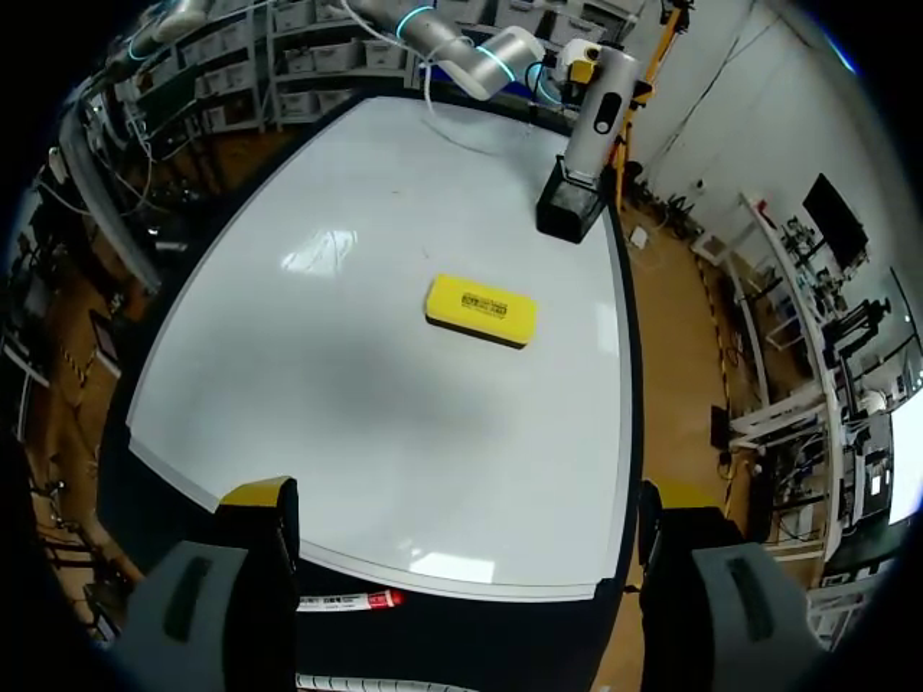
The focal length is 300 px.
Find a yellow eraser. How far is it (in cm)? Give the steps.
Pixel: (472, 309)
Edges: (429, 296), (534, 326)
Span in pixels = sqrt((534 - 429)^2 + (326 - 296)^2) = 109 px
Actual span: about 10.9 cm
Distance = focal length * actual span / span in pixels = 300 * 10.9 / 109 = 30.0 cm
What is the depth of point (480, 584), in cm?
21.1
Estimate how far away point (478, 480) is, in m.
0.253
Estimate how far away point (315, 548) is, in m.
0.198
